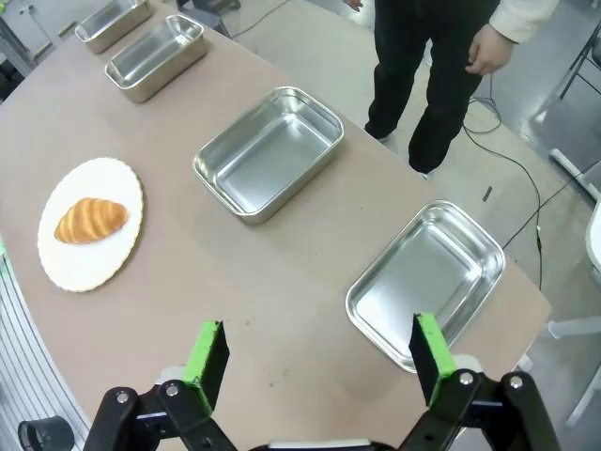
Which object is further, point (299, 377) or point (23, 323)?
point (23, 323)

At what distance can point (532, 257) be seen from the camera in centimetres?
125.7

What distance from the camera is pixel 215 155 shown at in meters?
0.45

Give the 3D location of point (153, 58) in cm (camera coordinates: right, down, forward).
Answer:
(-29.3, -34.4, 56.9)

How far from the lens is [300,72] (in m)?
1.69

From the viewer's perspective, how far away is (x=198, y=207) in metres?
0.46

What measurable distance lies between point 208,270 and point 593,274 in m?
1.72

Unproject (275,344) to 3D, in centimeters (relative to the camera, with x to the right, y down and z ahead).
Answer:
(-3.1, 13.6, 39.8)

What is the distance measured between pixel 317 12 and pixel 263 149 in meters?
1.89

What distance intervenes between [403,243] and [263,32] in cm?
191.6

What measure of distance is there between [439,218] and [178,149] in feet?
1.29

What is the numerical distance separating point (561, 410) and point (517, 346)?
1.22 m

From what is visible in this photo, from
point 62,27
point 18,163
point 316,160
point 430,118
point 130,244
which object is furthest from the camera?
point 62,27

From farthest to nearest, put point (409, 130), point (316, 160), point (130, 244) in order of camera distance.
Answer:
point (409, 130), point (130, 244), point (316, 160)

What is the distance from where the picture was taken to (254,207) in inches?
17.91

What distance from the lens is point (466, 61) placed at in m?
0.74

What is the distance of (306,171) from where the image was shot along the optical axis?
0.41m

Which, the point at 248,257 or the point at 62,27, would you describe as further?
the point at 62,27

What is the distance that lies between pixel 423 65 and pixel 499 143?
615 mm

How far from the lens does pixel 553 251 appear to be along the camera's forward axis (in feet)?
4.11

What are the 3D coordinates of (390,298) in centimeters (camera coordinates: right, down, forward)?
(11.0, 8.2, 40.5)

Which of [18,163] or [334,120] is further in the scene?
[18,163]

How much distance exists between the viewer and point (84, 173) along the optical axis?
0.49m
